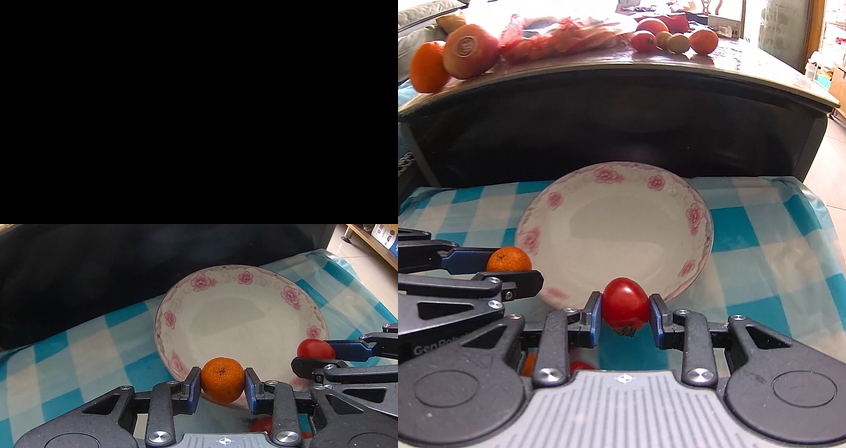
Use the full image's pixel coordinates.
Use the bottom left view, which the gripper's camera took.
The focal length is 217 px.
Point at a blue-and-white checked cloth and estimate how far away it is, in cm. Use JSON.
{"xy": [80, 348], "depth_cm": 20.5}
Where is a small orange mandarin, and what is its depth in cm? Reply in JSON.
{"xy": [223, 380], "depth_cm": 12.9}
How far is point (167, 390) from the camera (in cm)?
9.7
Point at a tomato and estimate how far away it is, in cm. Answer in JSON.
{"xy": [315, 349], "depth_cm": 16.7}
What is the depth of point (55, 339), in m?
0.20
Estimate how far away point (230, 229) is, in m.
0.25
